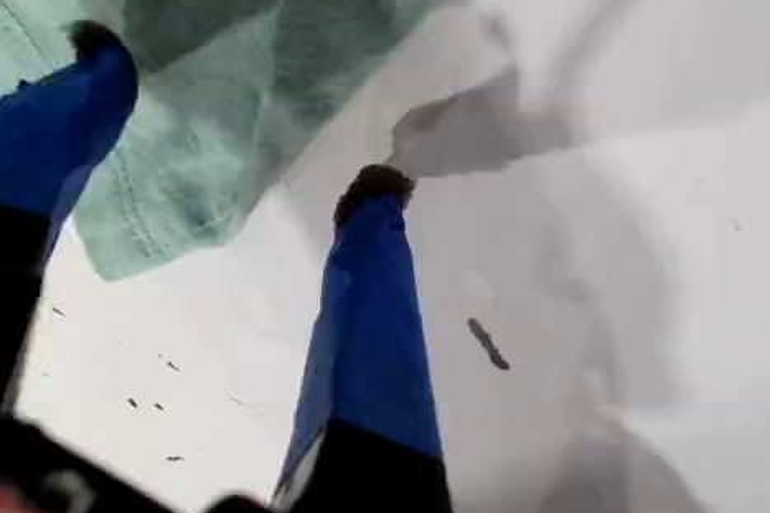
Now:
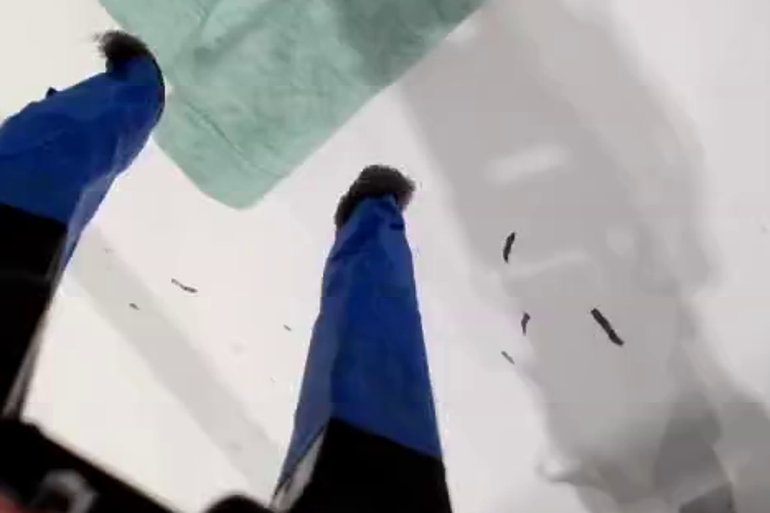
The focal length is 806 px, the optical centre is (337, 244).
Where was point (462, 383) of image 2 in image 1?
hidden
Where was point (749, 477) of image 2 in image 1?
out of view
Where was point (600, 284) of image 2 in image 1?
[480, 288]
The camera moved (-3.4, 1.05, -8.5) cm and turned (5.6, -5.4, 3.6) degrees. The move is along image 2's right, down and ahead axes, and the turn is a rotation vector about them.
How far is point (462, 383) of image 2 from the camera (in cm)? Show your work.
Same point in image 1: hidden, so can't triangulate
Depth ≈ 29.0 cm
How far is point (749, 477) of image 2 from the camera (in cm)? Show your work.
Same point in image 1: out of view, so can't triangulate
Depth ≈ 26.7 cm
